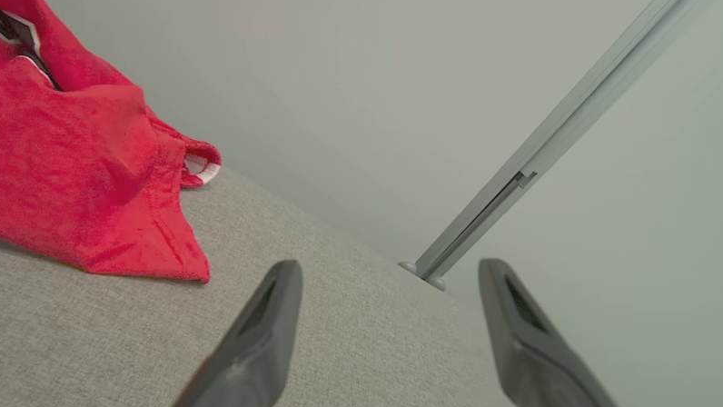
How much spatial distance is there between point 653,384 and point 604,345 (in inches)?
7.76

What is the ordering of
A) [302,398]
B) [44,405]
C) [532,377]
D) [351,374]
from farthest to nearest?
1. [351,374]
2. [302,398]
3. [44,405]
4. [532,377]

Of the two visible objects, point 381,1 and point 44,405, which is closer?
point 44,405

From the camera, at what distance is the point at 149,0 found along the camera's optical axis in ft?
2.088

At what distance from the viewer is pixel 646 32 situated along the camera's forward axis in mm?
630

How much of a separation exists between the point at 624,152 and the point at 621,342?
1.450ft

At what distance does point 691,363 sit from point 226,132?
3.542 feet

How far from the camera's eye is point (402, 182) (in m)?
0.744

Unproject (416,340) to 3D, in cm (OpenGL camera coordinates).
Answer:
(4.8, -11.9, -37.6)

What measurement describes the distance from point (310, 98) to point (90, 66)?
41.6 cm

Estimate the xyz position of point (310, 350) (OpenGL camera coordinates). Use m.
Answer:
(-0.034, -0.098, -0.293)

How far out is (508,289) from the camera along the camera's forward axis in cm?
8.8

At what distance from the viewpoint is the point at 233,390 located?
7.5 cm

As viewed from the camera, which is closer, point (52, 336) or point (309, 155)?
point (52, 336)

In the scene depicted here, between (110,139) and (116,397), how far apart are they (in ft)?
0.478

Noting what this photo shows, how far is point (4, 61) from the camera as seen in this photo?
25.9 centimetres

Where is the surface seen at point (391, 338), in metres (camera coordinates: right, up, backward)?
(0.025, -0.111, -0.357)

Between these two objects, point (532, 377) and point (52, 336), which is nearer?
point (532, 377)

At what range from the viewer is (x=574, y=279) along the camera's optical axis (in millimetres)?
826

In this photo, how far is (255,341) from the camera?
0.083 metres

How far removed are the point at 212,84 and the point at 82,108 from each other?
0.451 m

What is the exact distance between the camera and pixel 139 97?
0.317 m

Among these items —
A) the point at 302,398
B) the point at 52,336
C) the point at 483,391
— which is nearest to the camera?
the point at 52,336
